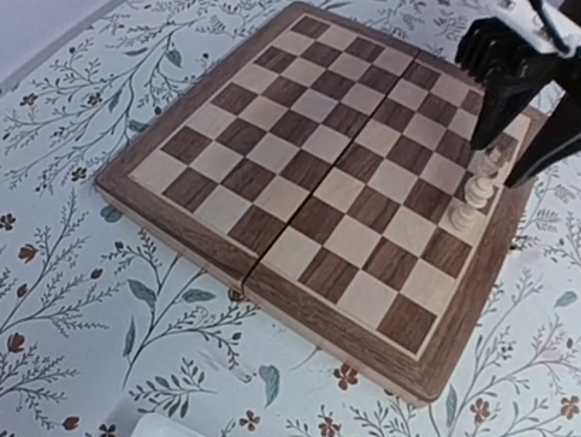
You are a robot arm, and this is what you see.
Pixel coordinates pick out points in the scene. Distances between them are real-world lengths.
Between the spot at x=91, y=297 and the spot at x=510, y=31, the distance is 30.8 centimeters.
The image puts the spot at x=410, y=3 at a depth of 52.1 centimeters.
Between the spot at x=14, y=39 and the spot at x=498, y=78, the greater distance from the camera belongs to the spot at x=14, y=39.
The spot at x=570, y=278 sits 34.4 centimeters from the camera.
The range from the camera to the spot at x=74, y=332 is 30.8 centimeters.
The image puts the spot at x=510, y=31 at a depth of 19.3 centimeters.
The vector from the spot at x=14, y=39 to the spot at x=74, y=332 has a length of 34.4 centimeters.
